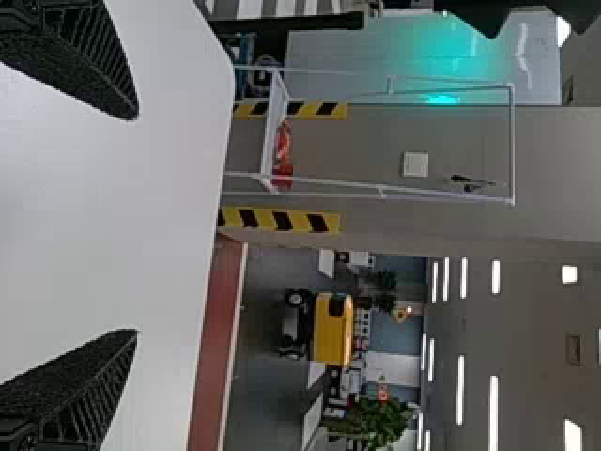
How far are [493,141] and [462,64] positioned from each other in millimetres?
666

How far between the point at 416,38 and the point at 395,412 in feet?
27.04

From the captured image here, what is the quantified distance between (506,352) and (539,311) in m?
1.28

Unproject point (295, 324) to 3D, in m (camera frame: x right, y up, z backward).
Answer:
(-0.056, -1.168, -4.823)

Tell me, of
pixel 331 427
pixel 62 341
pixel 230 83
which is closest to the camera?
pixel 62 341

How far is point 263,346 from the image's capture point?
3.77 metres

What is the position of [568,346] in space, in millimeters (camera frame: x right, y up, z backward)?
(2361, -1070, -3559)

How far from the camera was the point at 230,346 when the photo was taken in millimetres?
2930

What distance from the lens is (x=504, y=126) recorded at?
203.9 cm

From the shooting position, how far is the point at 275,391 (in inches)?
168.63

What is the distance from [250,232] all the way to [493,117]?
4.710 feet

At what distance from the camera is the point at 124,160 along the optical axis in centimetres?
36.6

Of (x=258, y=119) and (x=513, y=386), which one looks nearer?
(x=258, y=119)

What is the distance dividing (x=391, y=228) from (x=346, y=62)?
1172 millimetres

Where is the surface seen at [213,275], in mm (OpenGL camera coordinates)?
(-547, -312, -2553)

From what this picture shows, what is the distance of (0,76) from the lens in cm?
24.7

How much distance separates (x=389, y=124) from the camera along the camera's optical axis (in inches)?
85.24

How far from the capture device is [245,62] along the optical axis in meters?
2.46

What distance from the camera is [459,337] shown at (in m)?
8.19

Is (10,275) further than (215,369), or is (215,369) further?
(215,369)

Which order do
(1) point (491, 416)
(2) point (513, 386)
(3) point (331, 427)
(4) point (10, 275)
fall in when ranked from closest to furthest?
(4) point (10, 275) → (2) point (513, 386) → (1) point (491, 416) → (3) point (331, 427)

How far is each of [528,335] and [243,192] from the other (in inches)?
156.99

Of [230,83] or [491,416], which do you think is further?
[491,416]
